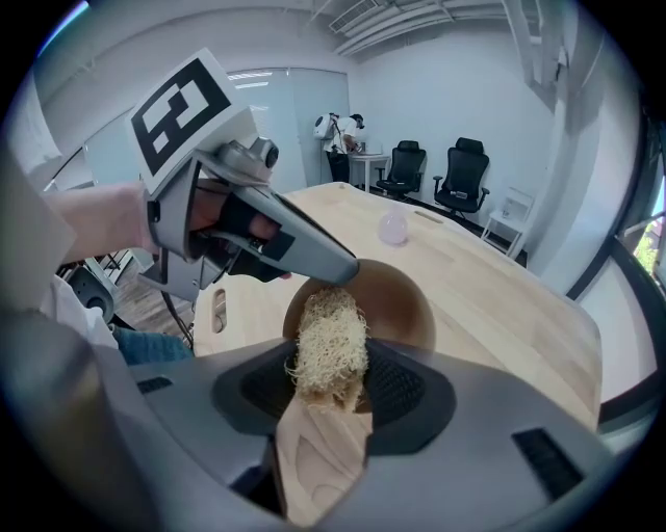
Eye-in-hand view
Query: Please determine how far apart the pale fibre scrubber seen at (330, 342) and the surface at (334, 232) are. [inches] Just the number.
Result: 15.5
